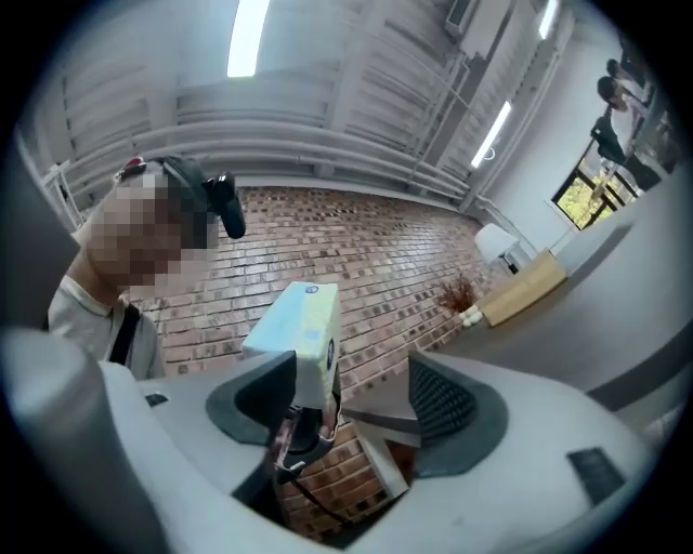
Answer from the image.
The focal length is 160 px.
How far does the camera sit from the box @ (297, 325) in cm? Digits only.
14

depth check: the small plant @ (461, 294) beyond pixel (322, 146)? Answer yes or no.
No

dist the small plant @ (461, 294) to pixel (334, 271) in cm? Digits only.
62

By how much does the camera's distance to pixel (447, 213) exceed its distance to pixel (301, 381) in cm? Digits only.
220

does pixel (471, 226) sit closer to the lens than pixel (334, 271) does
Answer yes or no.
No

